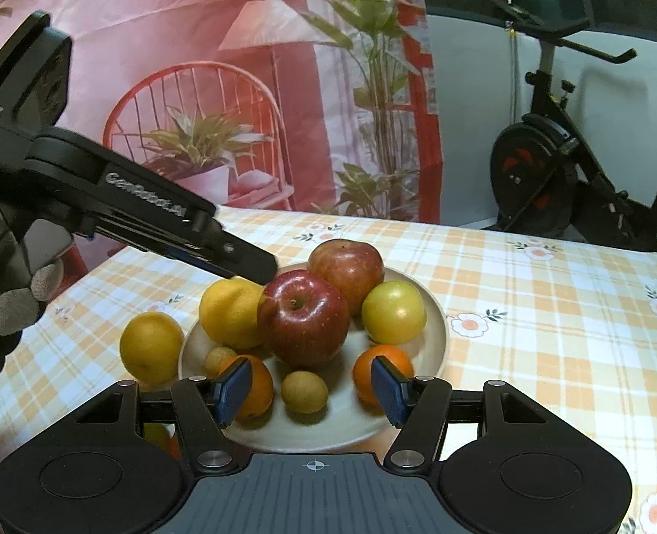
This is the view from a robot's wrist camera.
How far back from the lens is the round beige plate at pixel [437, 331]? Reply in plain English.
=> Measured from the camera, the round beige plate at pixel [437, 331] is 219 millimeters away.
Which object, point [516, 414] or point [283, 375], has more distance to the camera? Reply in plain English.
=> In this photo, of point [516, 414] and point [283, 375], the more distant one is point [283, 375].
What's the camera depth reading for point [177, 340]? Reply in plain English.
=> The scene depth at point [177, 340] is 224 millimeters.
